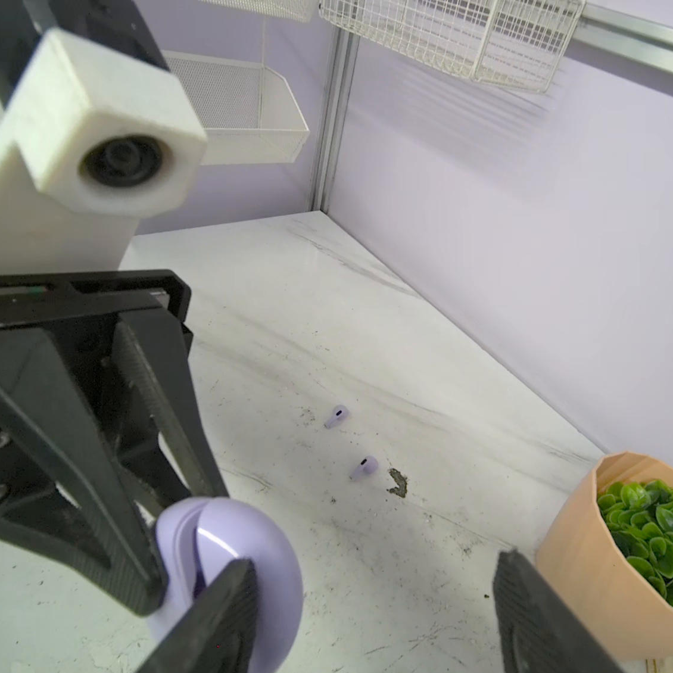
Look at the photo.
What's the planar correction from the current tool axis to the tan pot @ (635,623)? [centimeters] Right: 19.4 centimeters; down: 21.3 centimeters.
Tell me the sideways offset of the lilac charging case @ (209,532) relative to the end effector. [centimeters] Left: 4.1 centimeters.
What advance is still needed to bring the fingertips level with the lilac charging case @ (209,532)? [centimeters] 1.2 centimeters.
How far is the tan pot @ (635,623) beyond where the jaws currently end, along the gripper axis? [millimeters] 111 millimeters.
